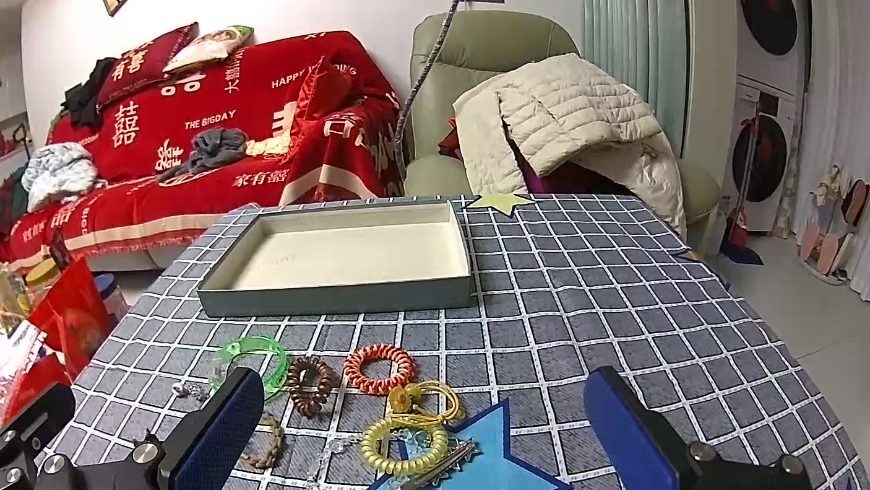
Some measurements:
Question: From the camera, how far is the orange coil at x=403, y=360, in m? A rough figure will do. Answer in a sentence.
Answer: The orange coil at x=403, y=360 lies at roughly 0.30 m from the camera.

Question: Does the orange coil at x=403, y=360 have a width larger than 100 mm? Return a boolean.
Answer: False

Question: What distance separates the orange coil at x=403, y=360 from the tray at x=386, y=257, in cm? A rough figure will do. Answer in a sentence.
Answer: Measured point to point, the orange coil at x=403, y=360 and the tray at x=386, y=257 are 19 cm apart.

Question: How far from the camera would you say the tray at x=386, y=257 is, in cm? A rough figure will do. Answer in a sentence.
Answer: The depth of the tray at x=386, y=257 is 47 cm.

